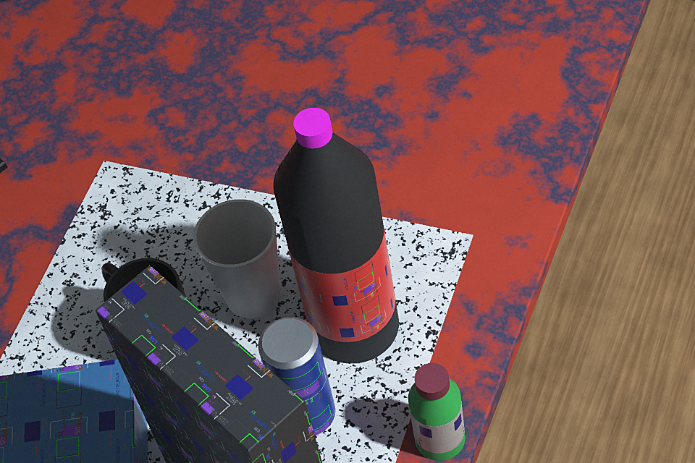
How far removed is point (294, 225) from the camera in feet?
4.186

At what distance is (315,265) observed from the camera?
1.313 meters

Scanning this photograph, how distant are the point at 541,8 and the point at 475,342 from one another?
44.4cm

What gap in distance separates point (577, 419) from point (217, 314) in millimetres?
830

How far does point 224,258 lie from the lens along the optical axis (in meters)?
1.482

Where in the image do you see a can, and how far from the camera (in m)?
[300, 366], 1.298 m

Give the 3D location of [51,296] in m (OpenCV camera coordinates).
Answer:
(-0.302, 0.066, 1.532)

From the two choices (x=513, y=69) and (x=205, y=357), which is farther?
(x=513, y=69)

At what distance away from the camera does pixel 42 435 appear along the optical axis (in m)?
1.372

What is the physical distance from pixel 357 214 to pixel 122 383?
0.974 feet

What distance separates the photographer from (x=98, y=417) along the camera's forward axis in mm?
1375

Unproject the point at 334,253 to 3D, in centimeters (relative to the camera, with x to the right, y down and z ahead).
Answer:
(-1.2, 1.9, 129.4)

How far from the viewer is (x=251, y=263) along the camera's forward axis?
4.582 feet

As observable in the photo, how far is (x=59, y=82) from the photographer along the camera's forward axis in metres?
1.706

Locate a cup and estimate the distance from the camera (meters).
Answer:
[237,244], 1.481 meters

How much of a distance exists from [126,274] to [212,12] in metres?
0.432

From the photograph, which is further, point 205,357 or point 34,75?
point 34,75

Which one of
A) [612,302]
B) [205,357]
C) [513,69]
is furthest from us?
[612,302]

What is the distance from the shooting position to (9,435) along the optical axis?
1.375 metres
